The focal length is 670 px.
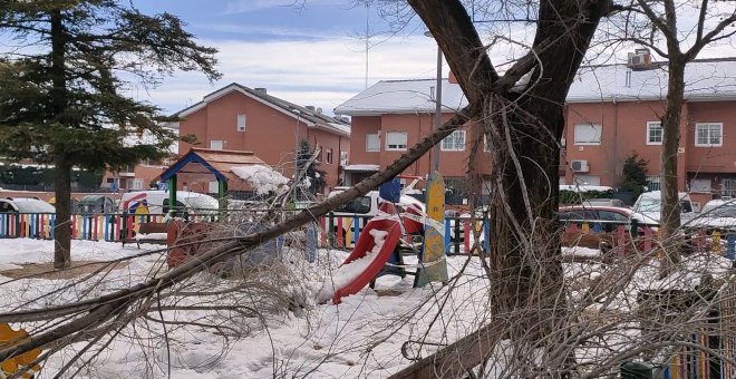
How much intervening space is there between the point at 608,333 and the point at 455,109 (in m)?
2.96

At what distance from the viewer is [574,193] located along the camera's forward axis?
5340 millimetres

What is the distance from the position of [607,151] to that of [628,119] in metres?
2.02

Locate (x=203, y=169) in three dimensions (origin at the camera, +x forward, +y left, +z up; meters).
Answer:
(17.09, 4.17, 0.49)

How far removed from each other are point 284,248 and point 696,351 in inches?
181

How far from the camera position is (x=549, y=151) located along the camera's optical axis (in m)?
5.82

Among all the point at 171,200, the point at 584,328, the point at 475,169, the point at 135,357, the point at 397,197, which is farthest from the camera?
the point at 171,200

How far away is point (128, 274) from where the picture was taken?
5.22 metres

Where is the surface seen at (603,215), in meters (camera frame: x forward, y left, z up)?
(17.31, -6.06, -0.67)

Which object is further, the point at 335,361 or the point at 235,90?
the point at 235,90

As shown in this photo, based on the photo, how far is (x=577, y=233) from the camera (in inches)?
179

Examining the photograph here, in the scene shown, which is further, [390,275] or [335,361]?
[390,275]

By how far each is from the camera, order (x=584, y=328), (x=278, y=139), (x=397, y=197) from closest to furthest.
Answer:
(x=584, y=328)
(x=397, y=197)
(x=278, y=139)

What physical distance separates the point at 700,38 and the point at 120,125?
418 inches

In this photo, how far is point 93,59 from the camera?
1309 cm

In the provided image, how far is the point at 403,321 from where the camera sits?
14.6 ft

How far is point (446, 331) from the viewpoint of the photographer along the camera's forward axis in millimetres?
4227

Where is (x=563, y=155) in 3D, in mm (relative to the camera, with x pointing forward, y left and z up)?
(5629, -1634, 284)

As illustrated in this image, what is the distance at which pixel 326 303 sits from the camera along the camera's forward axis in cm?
905

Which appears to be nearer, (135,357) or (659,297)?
(659,297)

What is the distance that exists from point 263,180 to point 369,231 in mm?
1989

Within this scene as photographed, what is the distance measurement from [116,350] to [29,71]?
8.76 metres

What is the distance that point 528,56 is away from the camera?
5.51 meters
